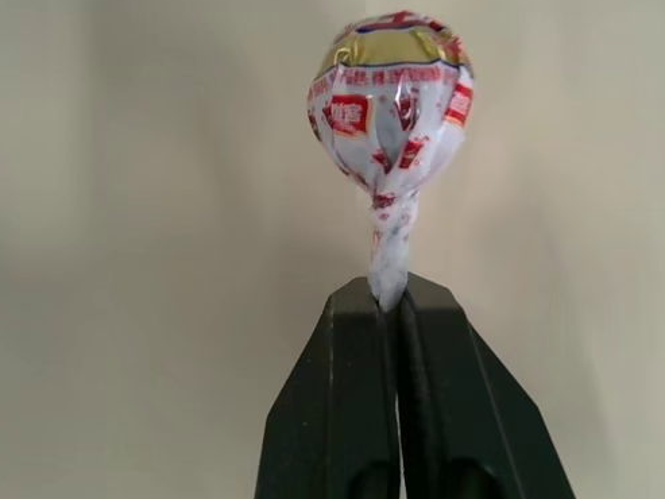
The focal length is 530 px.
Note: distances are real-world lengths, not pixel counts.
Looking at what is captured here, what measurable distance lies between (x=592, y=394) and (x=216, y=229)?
0.08 meters

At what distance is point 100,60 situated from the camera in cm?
11.2

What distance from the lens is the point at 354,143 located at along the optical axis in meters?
0.08

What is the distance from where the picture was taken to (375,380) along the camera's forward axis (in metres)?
0.07

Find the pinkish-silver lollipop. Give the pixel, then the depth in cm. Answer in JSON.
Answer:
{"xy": [389, 93], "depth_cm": 7.8}

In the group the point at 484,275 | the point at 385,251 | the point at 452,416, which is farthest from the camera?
the point at 484,275

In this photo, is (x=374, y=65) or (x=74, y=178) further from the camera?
(x=74, y=178)

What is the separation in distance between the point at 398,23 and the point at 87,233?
0.07m

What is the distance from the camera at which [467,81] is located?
81 millimetres

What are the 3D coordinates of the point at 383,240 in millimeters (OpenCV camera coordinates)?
(8, -1, 83)

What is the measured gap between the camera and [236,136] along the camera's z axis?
0.355 ft

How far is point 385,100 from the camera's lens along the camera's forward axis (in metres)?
0.08

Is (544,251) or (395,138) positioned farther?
(544,251)

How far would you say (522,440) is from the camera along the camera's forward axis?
0.06 meters

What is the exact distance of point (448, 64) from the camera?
3.10 inches

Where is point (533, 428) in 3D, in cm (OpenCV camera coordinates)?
(2.4, 2.1, 6.2)
